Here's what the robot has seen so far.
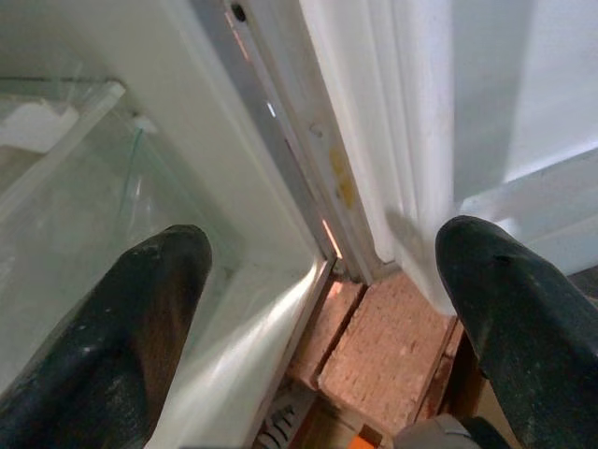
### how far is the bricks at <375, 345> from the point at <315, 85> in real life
about 26 centimetres

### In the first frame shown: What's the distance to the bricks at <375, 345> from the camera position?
about 37 centimetres

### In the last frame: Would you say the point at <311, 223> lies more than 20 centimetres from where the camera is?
yes

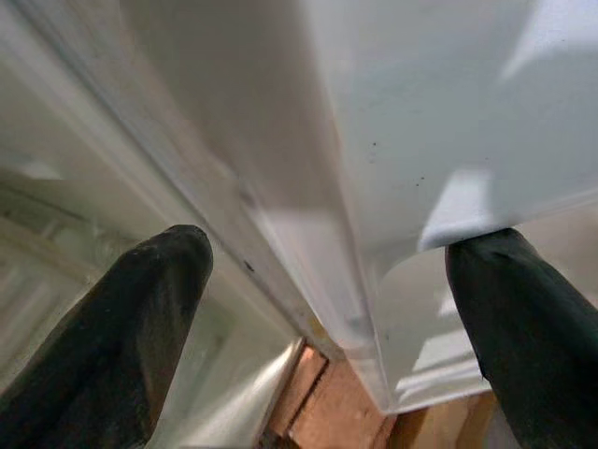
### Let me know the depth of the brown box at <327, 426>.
about 47 centimetres

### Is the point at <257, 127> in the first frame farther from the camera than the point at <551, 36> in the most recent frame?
yes

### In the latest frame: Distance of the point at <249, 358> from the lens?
about 46 centimetres

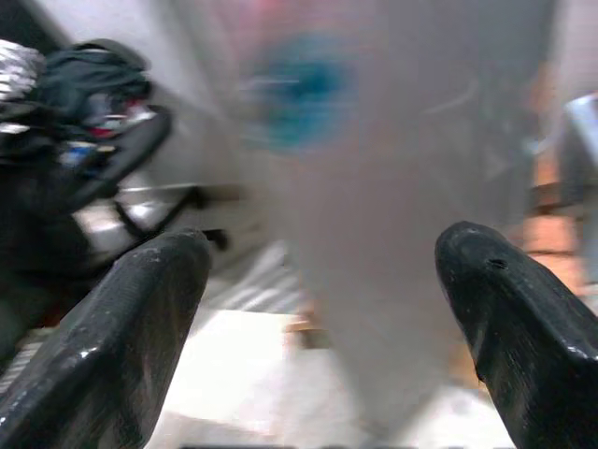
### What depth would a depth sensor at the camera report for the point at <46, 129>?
about 86 centimetres

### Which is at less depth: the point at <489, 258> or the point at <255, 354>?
the point at <489, 258>

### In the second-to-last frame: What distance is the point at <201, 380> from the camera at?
about 46 centimetres

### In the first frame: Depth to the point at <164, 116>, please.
about 27 centimetres

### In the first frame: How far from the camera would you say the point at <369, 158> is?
about 21 centimetres

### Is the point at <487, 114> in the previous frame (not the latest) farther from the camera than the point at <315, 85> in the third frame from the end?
no

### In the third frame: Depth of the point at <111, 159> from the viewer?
about 94 centimetres

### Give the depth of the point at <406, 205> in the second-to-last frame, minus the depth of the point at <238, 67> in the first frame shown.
-12 centimetres

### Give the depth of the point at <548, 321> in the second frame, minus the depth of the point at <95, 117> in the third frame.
-88 centimetres

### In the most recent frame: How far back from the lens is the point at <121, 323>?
about 6 centimetres

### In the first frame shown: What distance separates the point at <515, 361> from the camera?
about 7 centimetres

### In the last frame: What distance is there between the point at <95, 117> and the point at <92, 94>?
about 7 centimetres

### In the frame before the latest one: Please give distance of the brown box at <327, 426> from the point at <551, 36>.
about 49 centimetres

